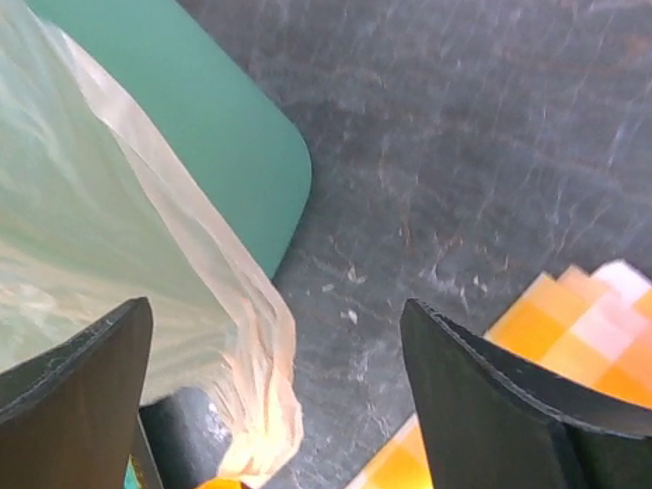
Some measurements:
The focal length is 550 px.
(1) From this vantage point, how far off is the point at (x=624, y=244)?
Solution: approx. 29.5 cm
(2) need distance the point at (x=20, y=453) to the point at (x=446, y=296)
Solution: approx. 27.1 cm
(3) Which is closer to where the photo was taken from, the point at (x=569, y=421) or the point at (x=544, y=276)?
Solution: the point at (x=569, y=421)
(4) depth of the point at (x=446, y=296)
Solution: approx. 32.1 cm
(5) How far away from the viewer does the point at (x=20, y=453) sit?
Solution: approx. 7.3 cm
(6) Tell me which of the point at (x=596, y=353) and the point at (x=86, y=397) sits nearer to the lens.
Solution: the point at (x=86, y=397)
